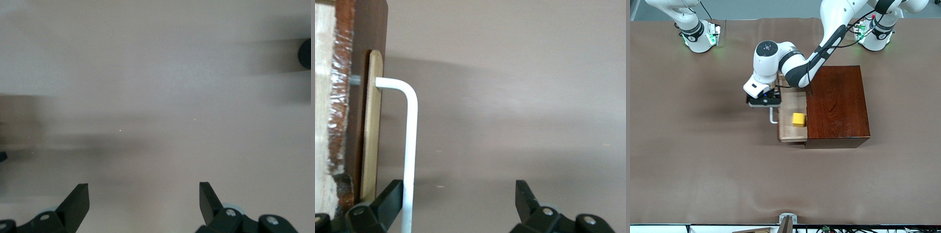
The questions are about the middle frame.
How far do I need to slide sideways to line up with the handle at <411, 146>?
3.4 centimeters to the left.

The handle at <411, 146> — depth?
13.8 centimeters.

